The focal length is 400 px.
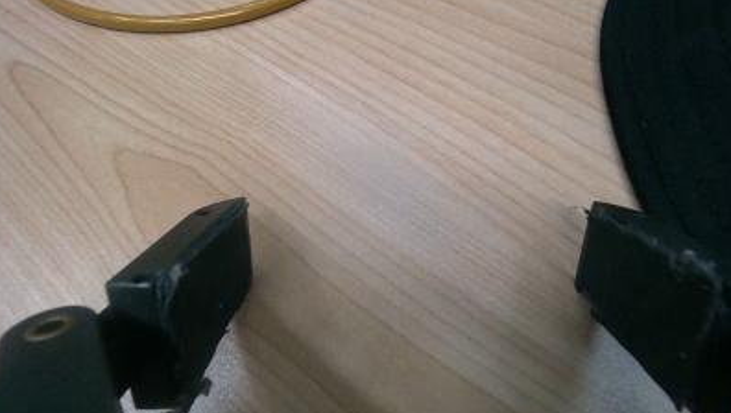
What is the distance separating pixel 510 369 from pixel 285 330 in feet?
0.179

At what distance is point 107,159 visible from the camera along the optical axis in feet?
0.407

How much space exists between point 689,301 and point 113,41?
185 millimetres

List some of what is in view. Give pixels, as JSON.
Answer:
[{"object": "base ring", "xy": [168, 17]}]

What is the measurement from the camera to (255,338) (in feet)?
0.322

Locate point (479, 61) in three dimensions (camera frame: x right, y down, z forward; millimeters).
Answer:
(40, -51, 139)

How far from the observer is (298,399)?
9.2 centimetres

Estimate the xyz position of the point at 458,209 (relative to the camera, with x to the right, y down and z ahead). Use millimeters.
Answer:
(26, 1, 113)

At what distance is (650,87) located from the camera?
0.121 m

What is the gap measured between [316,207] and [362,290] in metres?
0.027

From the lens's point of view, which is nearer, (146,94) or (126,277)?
(126,277)

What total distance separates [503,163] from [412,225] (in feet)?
0.114

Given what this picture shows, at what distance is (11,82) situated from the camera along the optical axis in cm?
14.1

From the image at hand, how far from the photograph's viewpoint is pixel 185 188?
0.118 m

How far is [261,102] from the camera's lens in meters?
0.133

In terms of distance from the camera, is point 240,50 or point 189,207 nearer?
point 189,207

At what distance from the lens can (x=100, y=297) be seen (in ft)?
0.341
